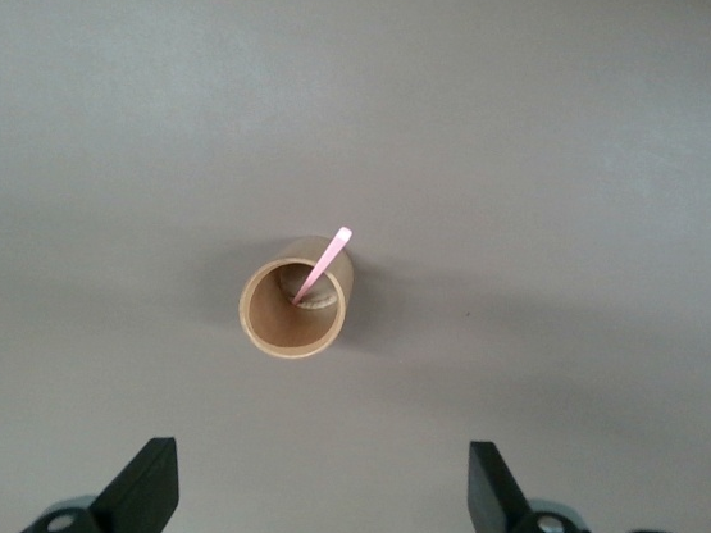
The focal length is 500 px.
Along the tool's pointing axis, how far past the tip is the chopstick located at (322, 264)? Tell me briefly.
Roughly 20.4 centimetres ahead of the tips.

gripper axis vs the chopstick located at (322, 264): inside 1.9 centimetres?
No

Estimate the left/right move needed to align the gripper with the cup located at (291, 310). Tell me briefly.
Roughly 5.2 centimetres left for the cup located at (291, 310).

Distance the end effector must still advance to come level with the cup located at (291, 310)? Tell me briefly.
Something like 31.0 centimetres.

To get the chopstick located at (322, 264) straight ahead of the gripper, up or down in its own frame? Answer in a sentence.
For pointing at the chopstick located at (322, 264), the required vertical shift in the gripper's frame is up.

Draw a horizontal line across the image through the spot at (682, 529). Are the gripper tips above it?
Yes.

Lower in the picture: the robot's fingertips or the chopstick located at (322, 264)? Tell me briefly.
The robot's fingertips are lower in the picture.

